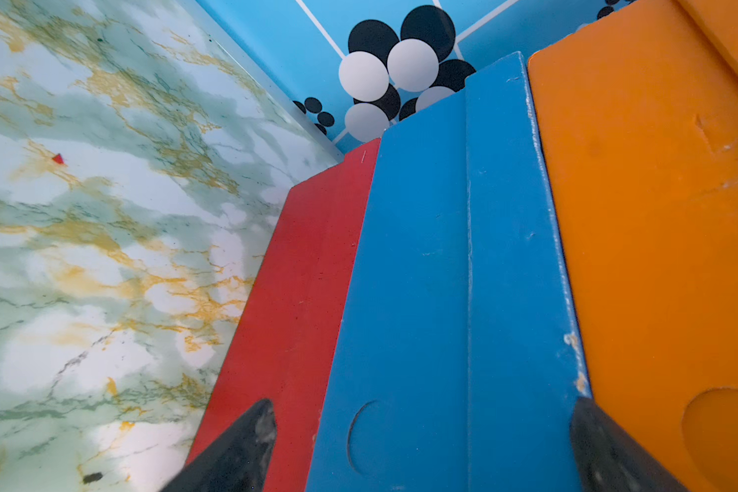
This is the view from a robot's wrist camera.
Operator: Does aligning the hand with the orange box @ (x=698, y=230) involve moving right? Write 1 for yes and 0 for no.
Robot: 1
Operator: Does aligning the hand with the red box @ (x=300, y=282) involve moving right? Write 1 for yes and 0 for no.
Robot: 0
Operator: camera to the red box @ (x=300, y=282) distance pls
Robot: 25 cm
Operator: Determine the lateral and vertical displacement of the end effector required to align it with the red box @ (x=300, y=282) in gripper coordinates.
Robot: left 9 cm / down 6 cm
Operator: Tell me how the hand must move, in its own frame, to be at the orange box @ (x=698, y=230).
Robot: right 10 cm / up 3 cm / forward 4 cm
